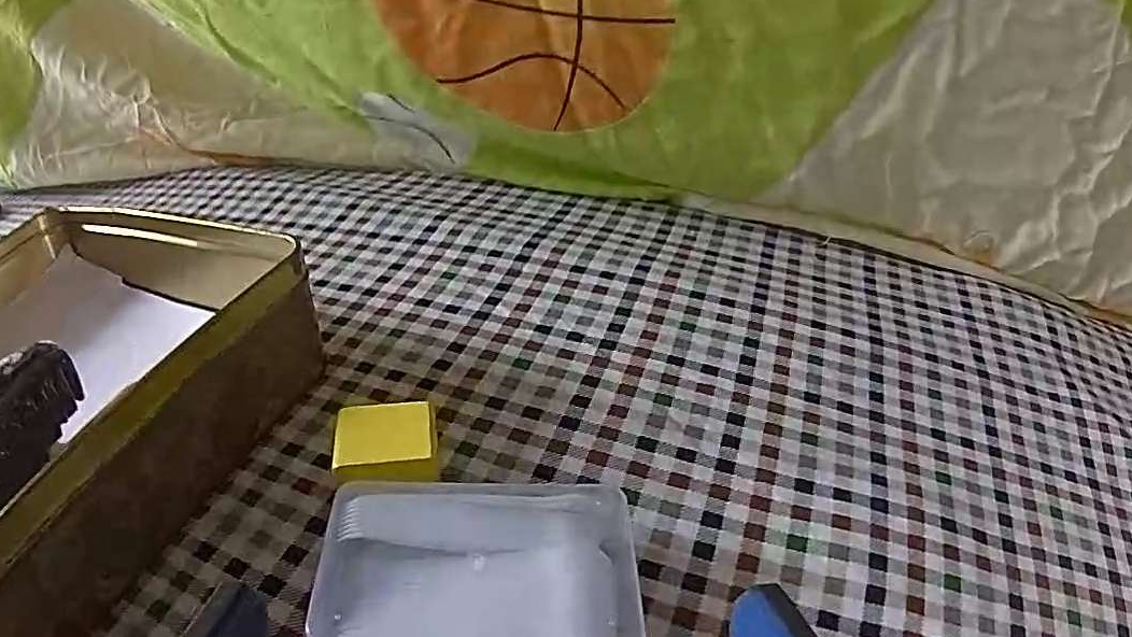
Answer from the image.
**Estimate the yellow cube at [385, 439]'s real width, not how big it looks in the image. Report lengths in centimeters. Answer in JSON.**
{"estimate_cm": 3.0}

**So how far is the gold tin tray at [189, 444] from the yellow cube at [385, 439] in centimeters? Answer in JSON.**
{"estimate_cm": 6.4}

